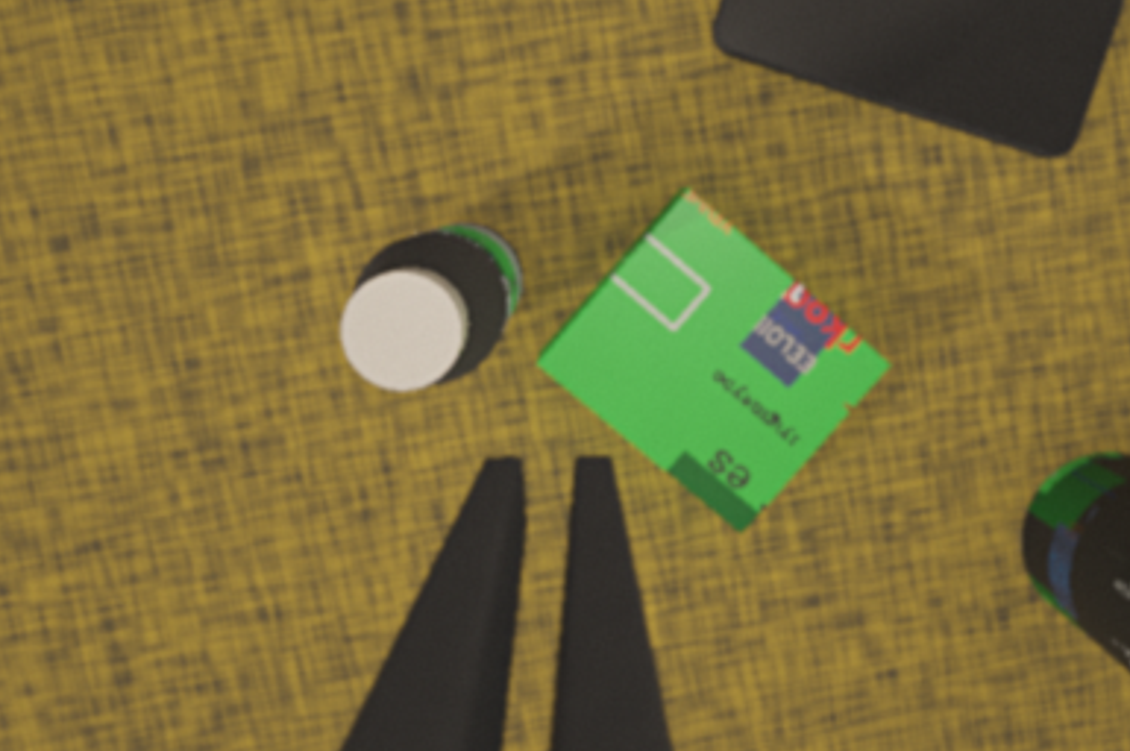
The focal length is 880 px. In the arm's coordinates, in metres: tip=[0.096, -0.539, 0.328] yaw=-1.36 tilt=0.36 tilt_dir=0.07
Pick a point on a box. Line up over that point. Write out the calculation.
Box: pixel (711, 359)
Going straight down, the gripper lands at: (566, 291)
Error right in the image ~ 0.055 m
Error up in the image ~ -0.024 m
Image right, in the arm's axes = (cos(yaw), sin(yaw)) = (cos(-1.36), sin(-1.36)) = (0.209, -0.978)
Image up, in the arm's axes = (-sin(yaw), cos(yaw)) = (0.978, 0.209)
Move = error right * image right + error up * image up = 0.055 * (0.209, -0.978) + (-0.024) * (0.978, 0.209) = (-0.012, -0.059) m
New position = tip + move = (0.096, -0.539) + (-0.012, -0.059) = (0.084, -0.598) m
Length of the move = sqrt((-0.012)**2 + (-0.059)**2) = 0.060 m
Lined up before the move (within 0.02 m)? 0.060 >= 0.02, so no
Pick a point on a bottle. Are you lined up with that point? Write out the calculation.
Bottle: pixel (424, 312)
Going straight down, the gripper lands at: (566, 291)
Error right in the image ~ -0.034 m
Error up in the image ~ 0.011 m (as if seen from straight overhead; perspective puts the point's pixel below the landing spot)
Image right, in the arm's axes = (cos(yaw), sin(yaw)) = (cos(-1.36), sin(-1.36)) = (0.209, -0.978)
Image up, in the arm's axes = (-sin(yaw), cos(yaw)) = (0.978, 0.209)
Move = error right * image right + error up * image up = -0.034 * (0.209, -0.978) + 0.011 * (0.978, 0.209) = (0.004, 0.036) m
New position = tip + move = (0.096, -0.539) + (0.004, 0.036) = (0.100, -0.503) m
Length of the move = sqrt(0.004**2 + 0.036**2) = 0.036 m
Lined up (within 0.02 m)? 0.036 >= 0.02, so no
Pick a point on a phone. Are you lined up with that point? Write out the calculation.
Phone: pixel (917, 16)
Going straight down, the gripper lands at: (566, 291)
Error right in the image ~ 0.141 m
Error up in the image ~ 0.109 m
Image right, in the arm's axes = (cos(yaw), sin(yaw)) = (cos(-1.36), sin(-1.36)) = (0.209, -0.978)
Image up, in the arm's axes = (-sin(yaw), cos(yaw)) = (0.978, 0.209)
Move = error right * image right + error up * image up = 0.141 * (0.209, -0.978) + 0.109 * (0.978, 0.209) = (0.136, -0.115) m
New position = tip + move = (0.096, -0.539) + (0.136, -0.115) = (0.232, -0.654) m
Length of the move = sqrt(0.136**2 + (-0.115)**2) = 0.178 m
Lined up (within 0.02 m)? 0.178 >= 0.02, so no
